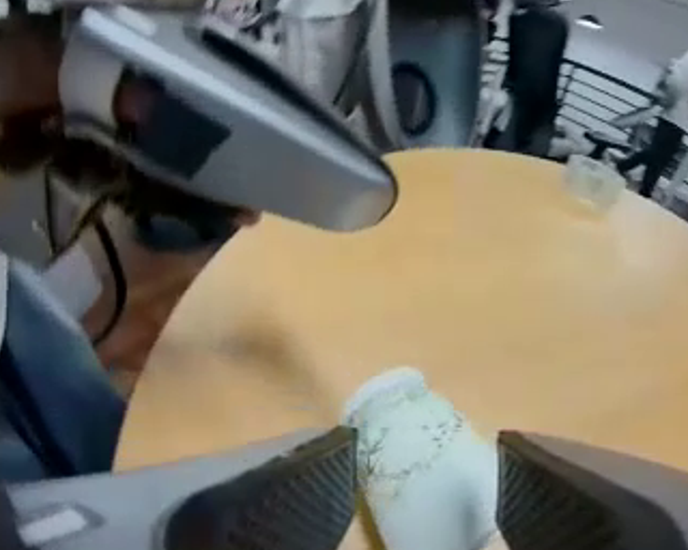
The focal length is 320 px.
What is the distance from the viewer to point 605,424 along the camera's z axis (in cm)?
18.5

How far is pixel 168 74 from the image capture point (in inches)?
2.60

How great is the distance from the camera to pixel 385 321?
10.09 inches

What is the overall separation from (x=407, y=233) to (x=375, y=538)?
0.28 metres

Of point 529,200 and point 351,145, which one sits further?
point 529,200

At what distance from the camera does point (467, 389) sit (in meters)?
0.21

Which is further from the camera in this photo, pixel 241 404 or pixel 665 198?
pixel 665 198

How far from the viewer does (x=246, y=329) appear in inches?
9.69

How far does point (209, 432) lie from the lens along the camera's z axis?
0.19 m

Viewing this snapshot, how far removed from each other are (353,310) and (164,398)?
150mm

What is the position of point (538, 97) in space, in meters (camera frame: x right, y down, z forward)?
(0.713, -0.692, 0.988)

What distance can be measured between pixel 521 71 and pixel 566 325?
3.926 feet

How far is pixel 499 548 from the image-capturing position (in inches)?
5.39

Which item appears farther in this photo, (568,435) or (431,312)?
(431,312)

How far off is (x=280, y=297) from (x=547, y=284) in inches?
10.40

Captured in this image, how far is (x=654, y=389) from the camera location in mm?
199

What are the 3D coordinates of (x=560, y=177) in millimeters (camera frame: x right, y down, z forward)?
(401, -189, 506)

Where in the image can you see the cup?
(413, 508)
